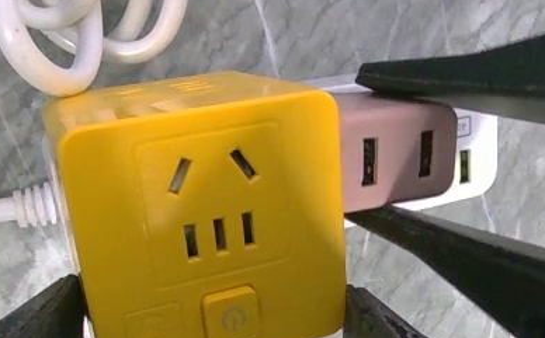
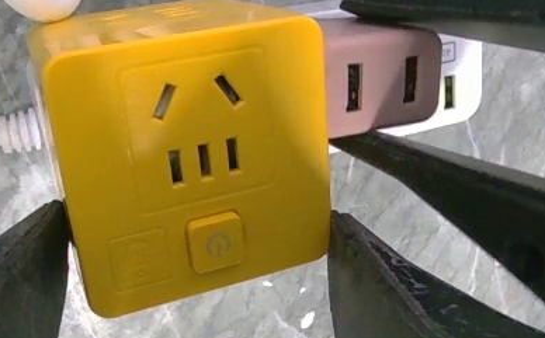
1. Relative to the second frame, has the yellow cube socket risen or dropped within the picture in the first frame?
dropped
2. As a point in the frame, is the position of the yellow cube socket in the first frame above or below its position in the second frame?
below
